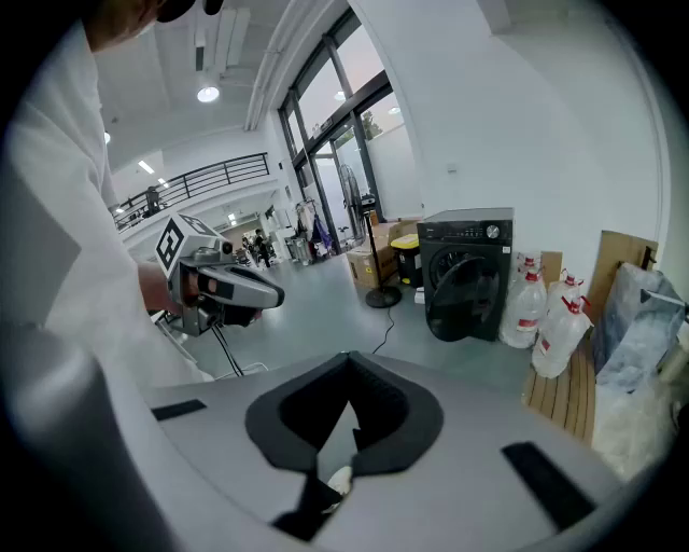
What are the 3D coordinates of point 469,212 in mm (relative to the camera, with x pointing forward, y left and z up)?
(931, -839, 426)

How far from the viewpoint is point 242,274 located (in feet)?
0.68

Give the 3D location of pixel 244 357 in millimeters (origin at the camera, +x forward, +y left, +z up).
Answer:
(1498, 1123, -900)

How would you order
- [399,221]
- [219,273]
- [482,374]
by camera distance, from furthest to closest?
[399,221] > [482,374] > [219,273]

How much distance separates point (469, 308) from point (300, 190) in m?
4.66

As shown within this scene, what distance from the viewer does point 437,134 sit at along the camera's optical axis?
114.8cm

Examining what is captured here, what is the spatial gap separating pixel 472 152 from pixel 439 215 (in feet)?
2.38

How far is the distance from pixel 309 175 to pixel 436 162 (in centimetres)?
329.4

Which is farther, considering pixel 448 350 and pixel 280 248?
pixel 280 248

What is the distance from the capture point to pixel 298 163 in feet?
12.08

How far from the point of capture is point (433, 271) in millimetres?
1086

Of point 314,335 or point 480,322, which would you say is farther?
point 314,335

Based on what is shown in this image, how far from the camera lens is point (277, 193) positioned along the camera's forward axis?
498.1 centimetres

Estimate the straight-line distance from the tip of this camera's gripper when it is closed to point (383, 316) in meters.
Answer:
1.54

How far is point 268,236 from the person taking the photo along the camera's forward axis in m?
6.00

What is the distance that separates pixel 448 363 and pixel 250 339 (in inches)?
82.40

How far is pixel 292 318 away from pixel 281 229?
13.048ft

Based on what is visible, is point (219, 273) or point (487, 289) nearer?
point (219, 273)

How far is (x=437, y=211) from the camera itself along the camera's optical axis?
1522 millimetres

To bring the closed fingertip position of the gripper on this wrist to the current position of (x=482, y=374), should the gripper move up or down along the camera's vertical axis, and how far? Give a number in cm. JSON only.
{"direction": "down", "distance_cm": 56.0}

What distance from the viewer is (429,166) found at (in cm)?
137.5

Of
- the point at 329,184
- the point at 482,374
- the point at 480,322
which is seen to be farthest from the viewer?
the point at 329,184

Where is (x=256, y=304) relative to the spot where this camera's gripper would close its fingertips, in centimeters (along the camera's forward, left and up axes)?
(6.1, 9.5, 2.0)

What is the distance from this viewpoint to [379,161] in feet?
6.88

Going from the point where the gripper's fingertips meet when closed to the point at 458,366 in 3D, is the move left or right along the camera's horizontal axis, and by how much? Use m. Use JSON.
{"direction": "right", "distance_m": 0.724}

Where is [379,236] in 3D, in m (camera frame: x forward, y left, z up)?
(2.127, -0.422, 0.510)

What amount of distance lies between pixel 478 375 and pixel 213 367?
239.9cm
